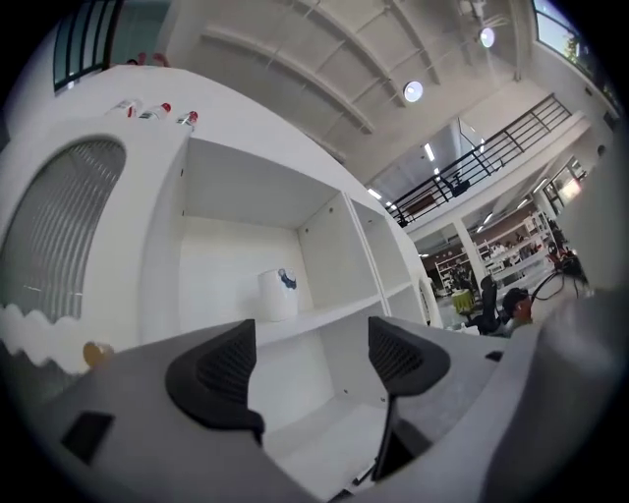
What is the distance between the camera and pixel column 404, row 133? Answer in centimetres. Answer: 402 centimeters
In this picture, how far from the camera is pixel column 241, row 147? Answer in centimetres. Answer: 25 centimeters
How far does pixel column 225, row 307 lie from the point of view of this shot? Answer in centimetres. Answer: 32 centimeters
farther from camera: pixel column 374, row 330 than pixel column 280, row 343? True or false? Answer: False
Distance of pixel column 406, row 252 from the lens? Answer in centimetres. Answer: 155 centimeters
How far does the camera sit from pixel column 350, row 351? Answer in centimetres. Answer: 37 centimeters
distance from pixel column 350, row 351 to pixel column 280, row 343? Answer in centimetres. Answer: 20 centimeters
